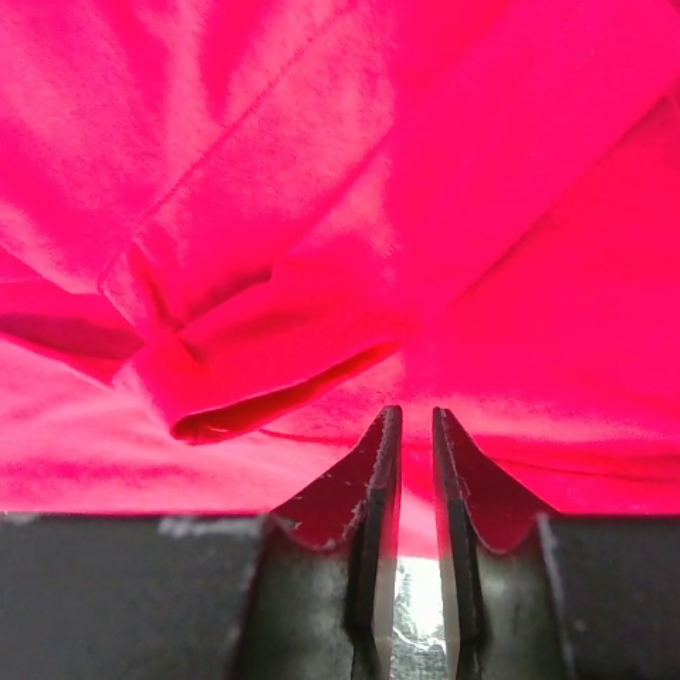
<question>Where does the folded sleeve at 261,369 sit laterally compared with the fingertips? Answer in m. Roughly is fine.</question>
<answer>left 0.05 metres</answer>
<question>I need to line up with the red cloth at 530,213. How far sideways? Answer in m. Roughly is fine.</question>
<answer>right 0.03 metres</answer>
